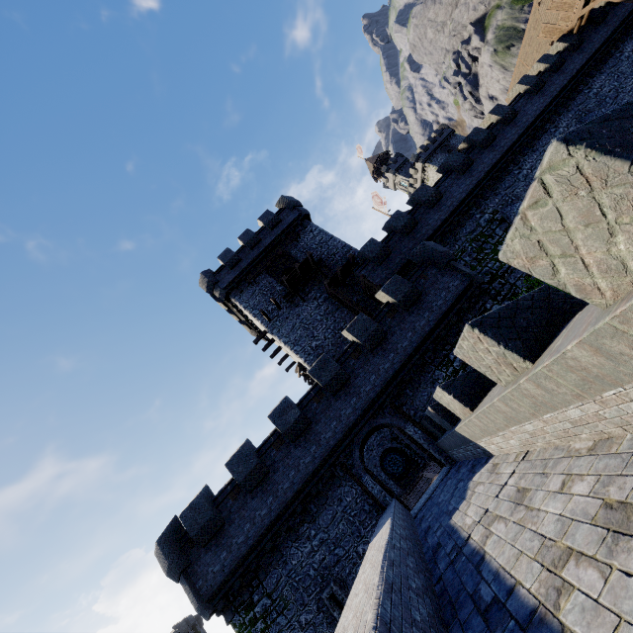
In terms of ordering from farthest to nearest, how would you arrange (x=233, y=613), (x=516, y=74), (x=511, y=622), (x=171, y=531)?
(x=516, y=74) → (x=171, y=531) → (x=233, y=613) → (x=511, y=622)

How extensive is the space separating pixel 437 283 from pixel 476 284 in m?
1.95

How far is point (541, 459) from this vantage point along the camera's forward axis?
16.9 feet

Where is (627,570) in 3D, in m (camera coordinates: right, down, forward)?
(2.27, 1.85, 2.31)

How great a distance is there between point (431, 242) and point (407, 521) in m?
14.3

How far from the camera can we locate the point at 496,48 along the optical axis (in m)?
70.9

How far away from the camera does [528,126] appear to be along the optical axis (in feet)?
79.8

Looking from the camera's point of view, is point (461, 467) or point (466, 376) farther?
point (461, 467)

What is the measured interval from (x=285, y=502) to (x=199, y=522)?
4.06 meters

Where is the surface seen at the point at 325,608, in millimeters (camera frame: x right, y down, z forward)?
(385, 11990, 12984)

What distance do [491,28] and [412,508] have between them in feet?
332

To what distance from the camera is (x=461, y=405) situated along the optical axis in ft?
25.9

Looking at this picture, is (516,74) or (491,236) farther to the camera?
(516,74)

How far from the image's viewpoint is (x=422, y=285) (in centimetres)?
1764

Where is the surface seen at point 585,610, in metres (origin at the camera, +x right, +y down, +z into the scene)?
(2.01, 2.20, 2.37)

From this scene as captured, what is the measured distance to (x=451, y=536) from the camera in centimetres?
680

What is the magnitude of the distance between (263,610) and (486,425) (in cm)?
1347

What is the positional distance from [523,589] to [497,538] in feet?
5.16

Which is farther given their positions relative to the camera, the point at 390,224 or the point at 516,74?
the point at 516,74

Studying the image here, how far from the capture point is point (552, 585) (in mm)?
2918

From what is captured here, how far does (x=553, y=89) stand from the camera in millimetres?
25375

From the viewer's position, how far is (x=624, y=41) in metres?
26.3

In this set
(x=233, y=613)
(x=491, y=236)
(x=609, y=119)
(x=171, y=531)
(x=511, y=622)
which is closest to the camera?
(x=609, y=119)
